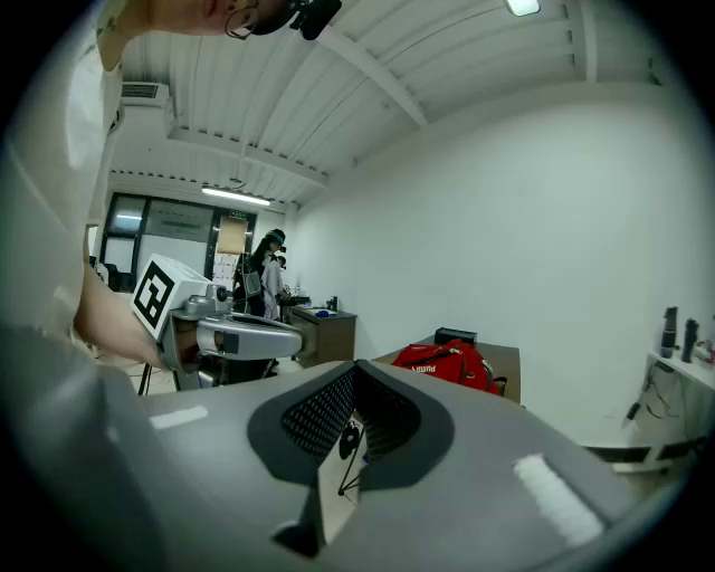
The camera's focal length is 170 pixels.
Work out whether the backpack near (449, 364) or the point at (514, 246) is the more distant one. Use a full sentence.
Of the backpack near (449, 364) and the point at (514, 246), the camera is farther from the point at (514, 246).
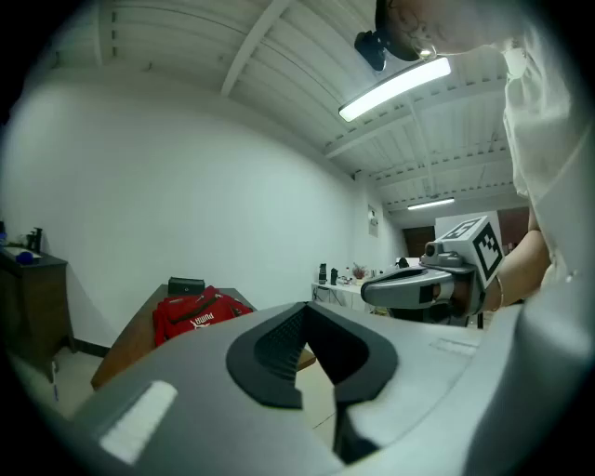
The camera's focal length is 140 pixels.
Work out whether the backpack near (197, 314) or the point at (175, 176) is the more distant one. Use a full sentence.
Of the backpack near (197, 314) and the point at (175, 176), the camera is farther from the point at (175, 176).
